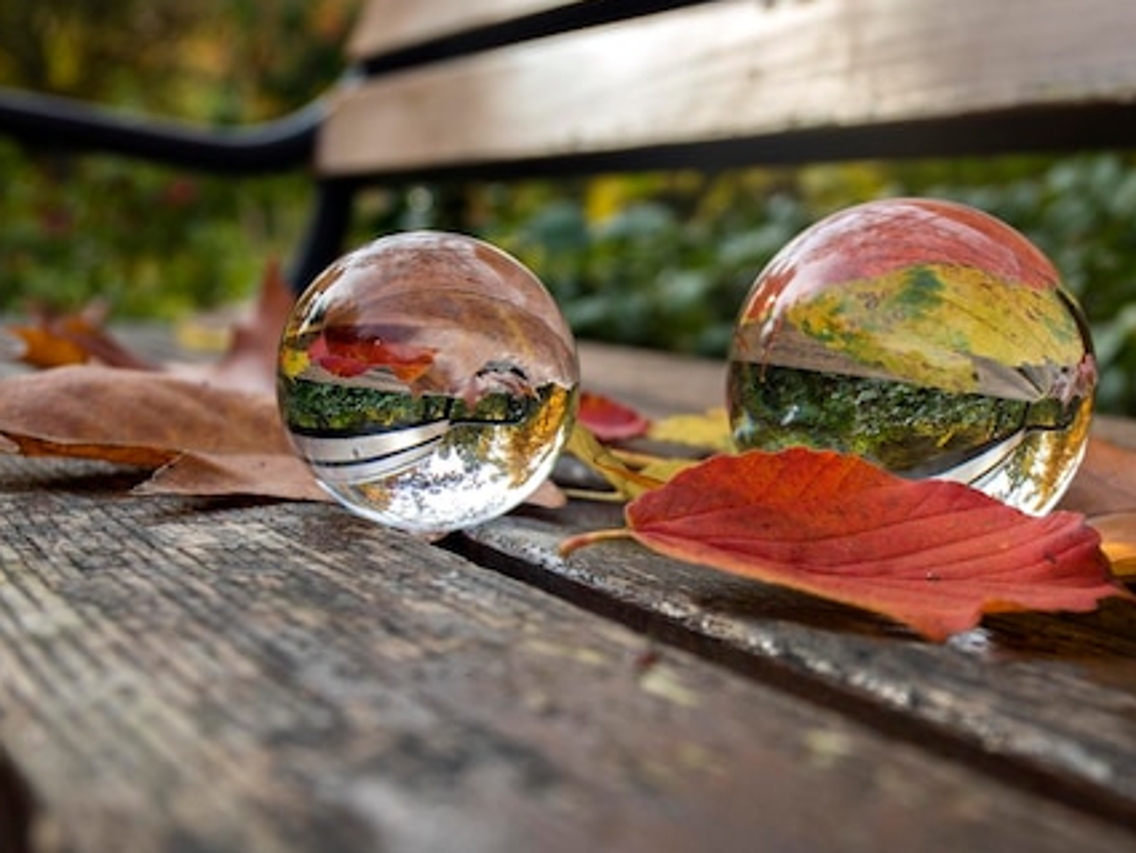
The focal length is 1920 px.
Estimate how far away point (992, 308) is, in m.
0.410
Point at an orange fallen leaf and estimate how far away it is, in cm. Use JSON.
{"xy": [89, 421], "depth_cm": 46.2}
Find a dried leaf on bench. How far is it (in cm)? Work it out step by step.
Location: (872, 541)
Edge pixels: (568, 541), (1118, 589)
Apparent size = √((1118 − 568)² + (589 − 541)²) = 552 px
Actual size ≈ 10.3 cm
Depth = focal length × actual size / apparent size = 1920 × 10.3 / 552 = 35.8 cm
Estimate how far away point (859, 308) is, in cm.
41.6
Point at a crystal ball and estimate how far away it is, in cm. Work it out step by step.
Location: (918, 351)
Edge pixels: (744, 306), (1091, 397)
Apparent size = √((1091 − 744)² + (397 − 306)²) = 359 px
Actual size ≈ 7.8 cm
Depth = focal length × actual size / apparent size = 1920 × 7.8 / 359 = 41.7 cm
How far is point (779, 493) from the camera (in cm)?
36.4
